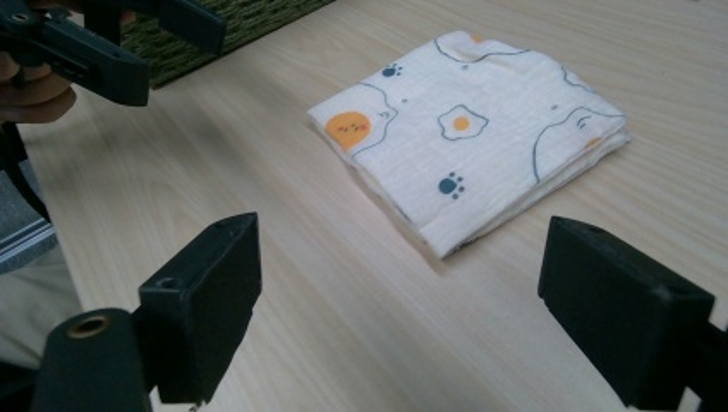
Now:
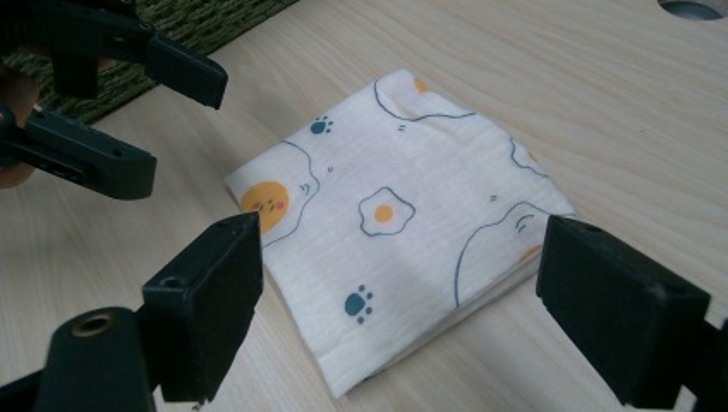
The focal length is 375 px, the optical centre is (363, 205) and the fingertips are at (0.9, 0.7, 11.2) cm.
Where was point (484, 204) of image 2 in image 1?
[547, 111]
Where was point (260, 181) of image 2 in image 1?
[341, 111]
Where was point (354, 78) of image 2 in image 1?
[408, 43]
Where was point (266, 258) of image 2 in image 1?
[362, 159]
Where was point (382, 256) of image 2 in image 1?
[465, 152]
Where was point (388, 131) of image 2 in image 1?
[454, 70]
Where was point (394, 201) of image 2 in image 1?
[468, 115]
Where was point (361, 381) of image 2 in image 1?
[460, 245]
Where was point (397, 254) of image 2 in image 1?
[478, 149]
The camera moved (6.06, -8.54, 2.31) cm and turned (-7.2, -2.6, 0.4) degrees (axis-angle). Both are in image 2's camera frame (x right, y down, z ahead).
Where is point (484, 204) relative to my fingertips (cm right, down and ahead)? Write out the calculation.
In image 1: (547, 111)
Lens distortion: small
Corrected for the turn = (547, 111) rotated by (7.2, 2.6, -0.4) degrees = (576, 55)
Shift in y = 55 - 204 = -149 px
Pixels from centre = 55 - 205 = -150 px
Depth = (focal length · move down - pixels from centre · move ahead) / shift = (375 · (-8.54) - (-150) · 2.31) / (-149) = (-3202.5 - (-346.5)) / (-149) = -2856 / (-149) = 19.2 cm
Right of the camera = (x - centre x) · depth / focal length = (484 - 363) · 19.2 / 375 = 6.2 cm
Down from the camera = (y - centre y) · depth / focal length = (204 - 205) · 19.2 / 375 = -0.1 cm
From the fingertips = (right, down, depth) - fingertips = (6.2, -0.1, 19.2) - (0.9, 0.7, 11.2) = (5.3, -0.8, 8.0) cm
Is that point where the fingertips would close? no
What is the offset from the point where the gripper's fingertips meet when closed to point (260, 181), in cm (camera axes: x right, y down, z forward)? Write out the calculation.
In image 1: (341, 111)
Lens distortion: small
Corrected for the turn = (341, 111) rotated by (7.2, 2.6, -0.4) degrees = (357, 59)
Shift in y = 59 - 181 = -122 px
Pixels from centre = 59 - 205 = -146 px
Depth = (focal length · move down - pixels from centre · move ahead) / shift = (375 · (-8.54) - (-146) · 2.31) / (-122) = (-3202.5 - (-337.26)) / (-122) = -2865.24 / (-122) = 23.5 cm
Right of the camera = (x - centre x) · depth / focal length = (260 - 363) · 23.5 / 375 = -6.5 cm
Down from the camera = (y - centre y) · depth / focal length = (181 - 205) · 23.5 / 375 = -1.5 cm
From the fingertips = (right, down, depth) - fingertips = (-6.5, -1.5, 23.5) - (0.9, 0.7, 11.2) = (-7.4, -2.2, 12.3) cm
Is that point where the fingertips would close? no
